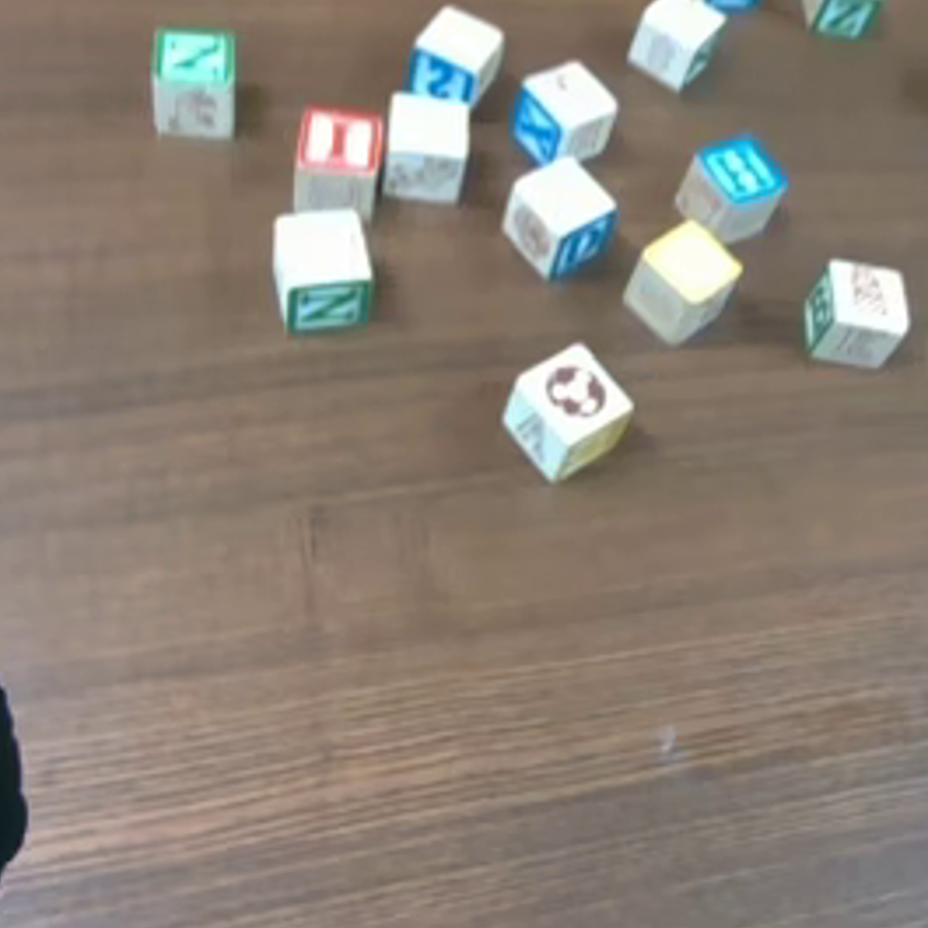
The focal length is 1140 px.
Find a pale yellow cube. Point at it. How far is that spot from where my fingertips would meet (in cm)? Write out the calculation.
Where the fingertips would meet: at (553, 720), depth: about 9.5 cm
Pale yellow cube: at (677, 278), depth: about 42.7 cm
Forward = object depth - fingertip depth = 42.7 - 9.5 = 33.2 cm
Right of the fingertips: about 4.3 cm
Down from the fingertips: about -4.9 cm
Distance = sqrt(forward^2 + right^2 + down^2) = sqrt(33.2^2 + 4.3^2 + (-4.9)^2) = 33.8 cm
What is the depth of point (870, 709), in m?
0.376
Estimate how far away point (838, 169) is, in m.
0.529
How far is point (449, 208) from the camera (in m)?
0.462
